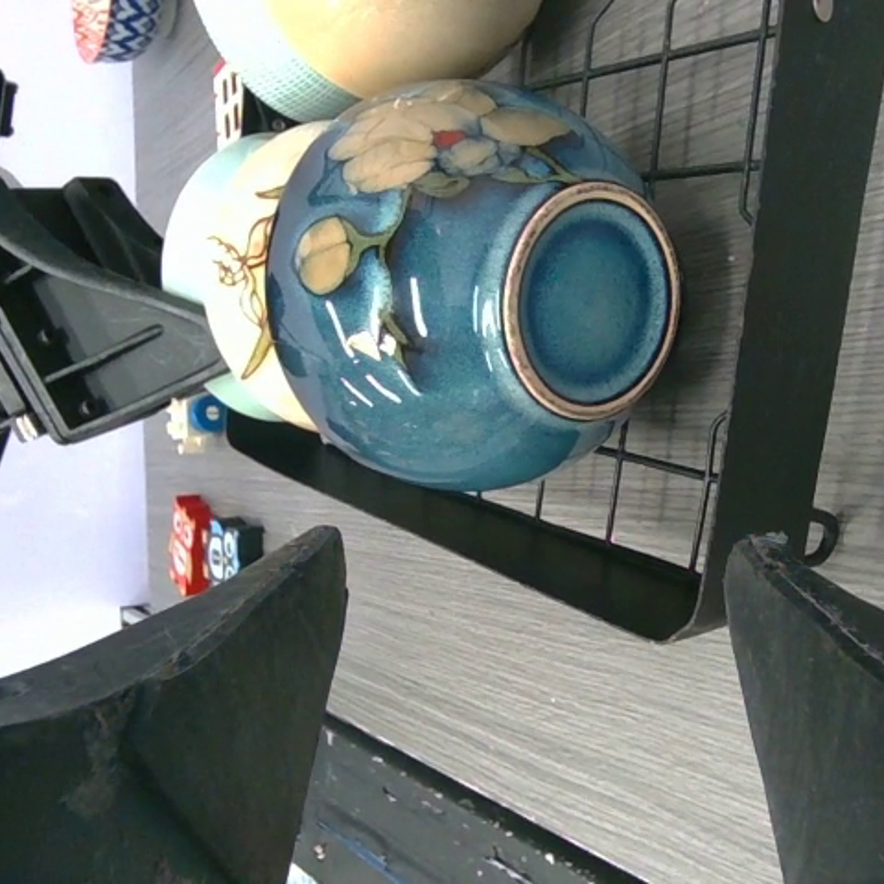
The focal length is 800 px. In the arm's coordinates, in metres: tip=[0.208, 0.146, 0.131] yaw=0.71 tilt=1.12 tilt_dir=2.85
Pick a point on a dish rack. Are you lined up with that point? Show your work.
Dish rack: at (811, 45)
Spot straight below the gripper: (852, 509)
Error right in the image ~ 0.020 m, ignoring height (the point only appears left of the landing spot because of the viewpoint)
Error up in the image ~ 0.108 m
Image right, in the arm's axes = (cos(yaw), sin(yaw)) = (cos(0.71), sin(0.71)) = (0.758, 0.652)
Image up, in the arm's axes = (-sin(yaw), cos(yaw)) = (-0.652, 0.758)
Move = error right * image right + error up * image up = 0.020 * (0.758, 0.652) + 0.108 * (-0.652, 0.758) = (-0.055, 0.095) m
Goal = tip + move = (0.208, 0.146) + (-0.055, 0.095) = (0.153, 0.241) m
Length of the move = sqrt((-0.055)**2 + 0.095**2) = 0.110 m
Lined up (within 0.02 m)? 0.110 >= 0.02, so no
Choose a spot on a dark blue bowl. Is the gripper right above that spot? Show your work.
Dark blue bowl: at (476, 271)
Spot straight below the gripper: (852, 509)
Error right in the image ~ -0.036 m
Error up in the image ~ 0.059 m
Image right, in the arm's axes = (cos(yaw), sin(yaw)) = (cos(0.71), sin(0.71)) = (0.758, 0.652)
Image up, in the arm's axes = (-sin(yaw), cos(yaw)) = (-0.652, 0.758)
Move = error right * image right + error up * image up = -0.036 * (0.758, 0.652) + 0.059 * (-0.652, 0.758) = (-0.066, 0.021) m
Goal = tip + move = (0.208, 0.146) + (-0.066, 0.021) = (0.142, 0.167) m
Length of the move = sqrt((-0.066)**2 + 0.021**2) = 0.069 m
Lined up (within 0.02 m)? 0.069 >= 0.02, so no
